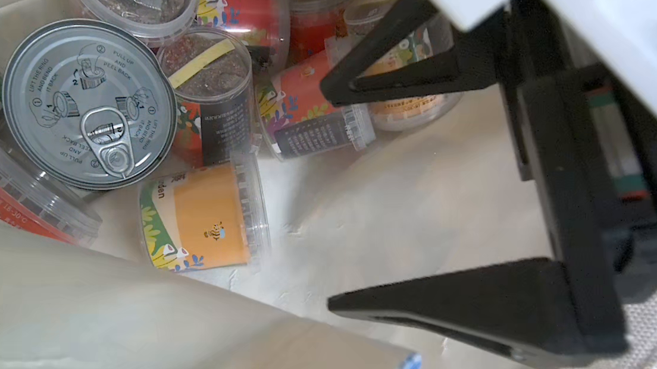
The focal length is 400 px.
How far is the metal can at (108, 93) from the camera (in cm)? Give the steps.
True size ≈ 7.4 cm
Opposite edges: (18, 143), (158, 67)
Apparent size = √((158 − 18)² + (143 − 67)²) = 159 px
Depth = focal length × true size ÷ apparent size = 400 × 7.4 ÷ 159 = 18.6 cm
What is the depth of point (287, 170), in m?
0.290
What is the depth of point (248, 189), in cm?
22.9
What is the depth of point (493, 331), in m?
0.104
